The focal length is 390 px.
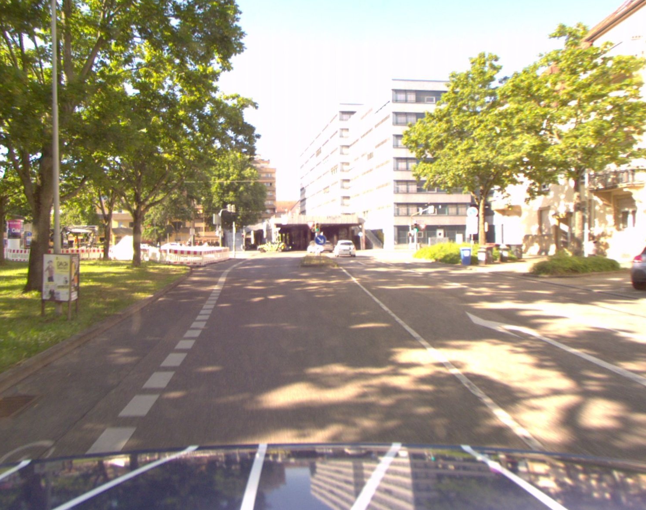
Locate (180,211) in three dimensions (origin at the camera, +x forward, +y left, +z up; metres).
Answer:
(66.49, 25.64, 7.67)

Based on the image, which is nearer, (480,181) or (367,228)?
(480,181)

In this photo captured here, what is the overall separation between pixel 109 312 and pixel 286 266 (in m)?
15.2

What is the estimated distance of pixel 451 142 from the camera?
3043 centimetres

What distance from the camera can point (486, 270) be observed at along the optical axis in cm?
2155

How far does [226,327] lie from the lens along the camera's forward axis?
7.48 metres

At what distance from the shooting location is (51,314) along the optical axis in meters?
7.94

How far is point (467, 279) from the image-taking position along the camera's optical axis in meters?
17.0

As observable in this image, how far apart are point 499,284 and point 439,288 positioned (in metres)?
2.85

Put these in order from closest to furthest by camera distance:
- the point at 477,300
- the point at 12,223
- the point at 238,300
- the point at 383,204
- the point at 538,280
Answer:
the point at 238,300, the point at 477,300, the point at 538,280, the point at 12,223, the point at 383,204

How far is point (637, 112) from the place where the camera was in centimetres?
1700

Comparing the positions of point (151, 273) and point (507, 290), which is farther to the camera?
point (151, 273)

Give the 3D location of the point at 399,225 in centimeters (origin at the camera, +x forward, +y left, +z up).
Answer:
(6843, -1193, 500)

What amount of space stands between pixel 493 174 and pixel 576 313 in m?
18.7

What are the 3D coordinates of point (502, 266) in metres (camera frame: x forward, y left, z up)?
(23.71, -9.58, -0.64)

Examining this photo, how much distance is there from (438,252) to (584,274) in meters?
12.0

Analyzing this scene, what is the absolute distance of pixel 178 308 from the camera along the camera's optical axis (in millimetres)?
9647

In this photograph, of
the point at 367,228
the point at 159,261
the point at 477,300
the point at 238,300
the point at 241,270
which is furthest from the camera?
the point at 367,228

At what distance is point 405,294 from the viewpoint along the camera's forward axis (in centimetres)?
1222

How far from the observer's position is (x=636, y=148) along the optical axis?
66.8 ft

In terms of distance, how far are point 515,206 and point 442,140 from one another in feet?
45.5

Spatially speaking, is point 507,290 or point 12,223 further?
point 12,223

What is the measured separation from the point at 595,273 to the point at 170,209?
197 ft
